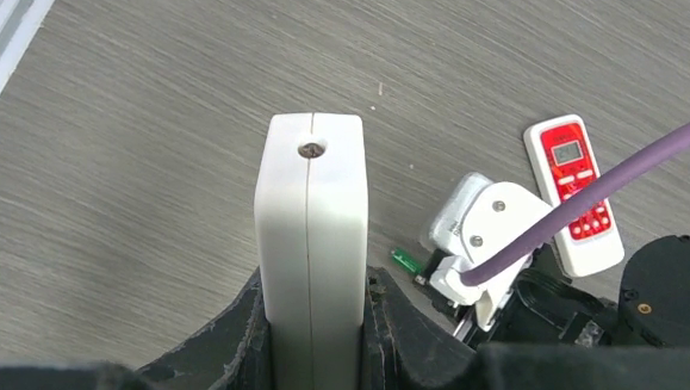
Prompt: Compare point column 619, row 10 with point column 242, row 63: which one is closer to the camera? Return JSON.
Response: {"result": "point column 242, row 63"}

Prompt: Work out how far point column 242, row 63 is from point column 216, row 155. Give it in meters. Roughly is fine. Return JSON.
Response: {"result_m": 0.07}

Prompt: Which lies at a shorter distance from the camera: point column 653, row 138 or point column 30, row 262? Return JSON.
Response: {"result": "point column 30, row 262"}

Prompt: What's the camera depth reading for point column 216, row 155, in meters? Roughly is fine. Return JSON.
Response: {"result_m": 0.38}

